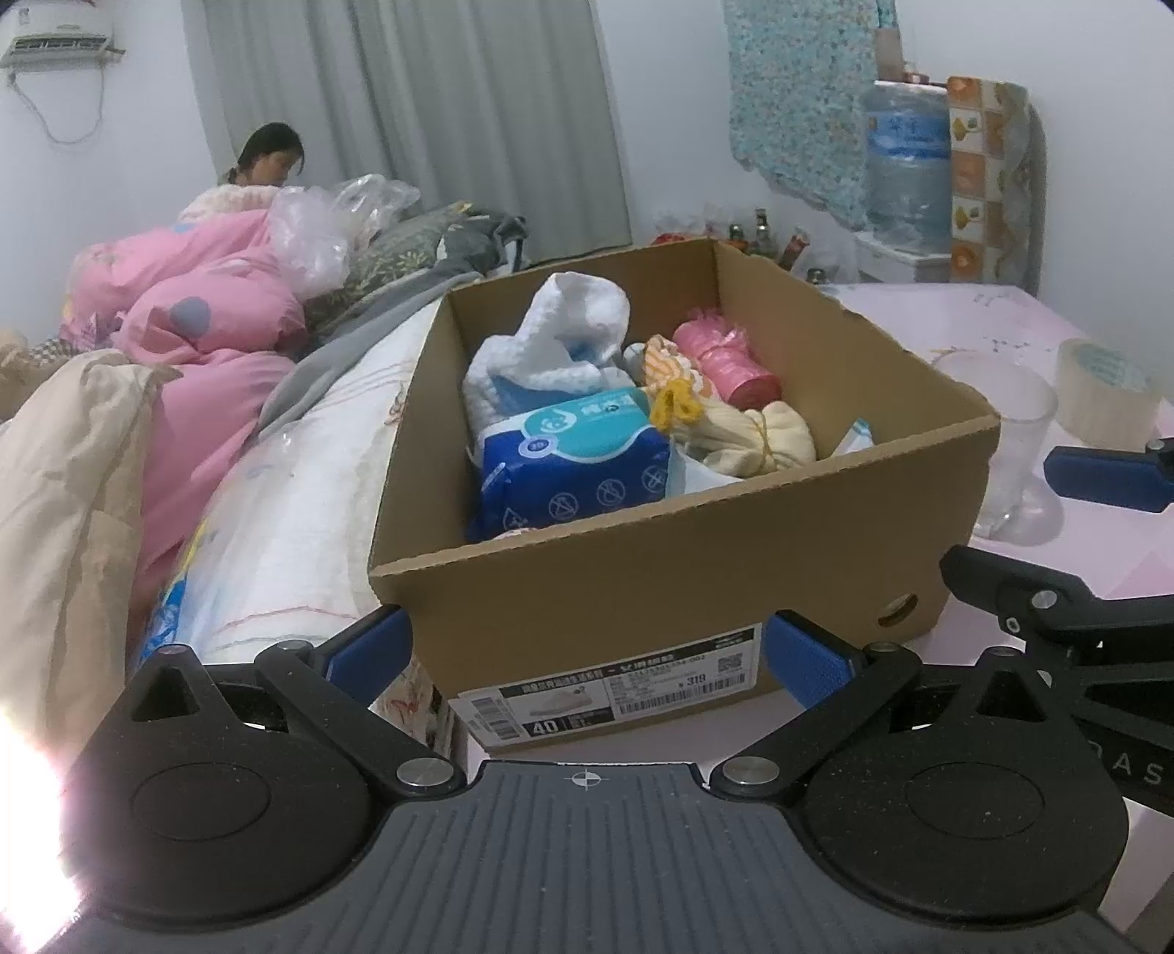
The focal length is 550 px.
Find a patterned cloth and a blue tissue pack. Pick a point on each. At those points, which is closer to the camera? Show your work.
Patterned cloth: pixel (800, 57), depth ≈ 140.5 cm
Blue tissue pack: pixel (577, 459), depth ≈ 27.7 cm
Depths: 27.7 < 140.5
Answer: blue tissue pack
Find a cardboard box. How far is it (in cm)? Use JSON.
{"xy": [841, 541], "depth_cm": 16.4}
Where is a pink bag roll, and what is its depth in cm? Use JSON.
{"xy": [706, 339], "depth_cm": 39.1}
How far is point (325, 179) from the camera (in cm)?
228.4
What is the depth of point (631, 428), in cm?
28.5
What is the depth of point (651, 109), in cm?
216.2
